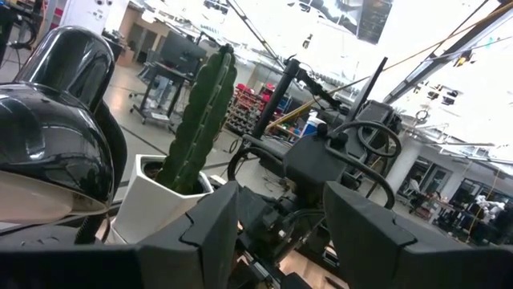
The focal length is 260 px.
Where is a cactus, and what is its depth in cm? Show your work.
Pixel: (198, 128)
Edge pixels: (184, 111), (221, 125)
Size in the image = √((221 − 184)² + (125 − 111)²) = 40 px
Physical size ≈ 6.1 cm
Distance = focal length × physical size ÷ size in the image = 260 × 6.1 ÷ 40 = 39.6 cm
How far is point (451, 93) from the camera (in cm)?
380.2
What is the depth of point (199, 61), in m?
3.502
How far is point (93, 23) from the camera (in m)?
3.731
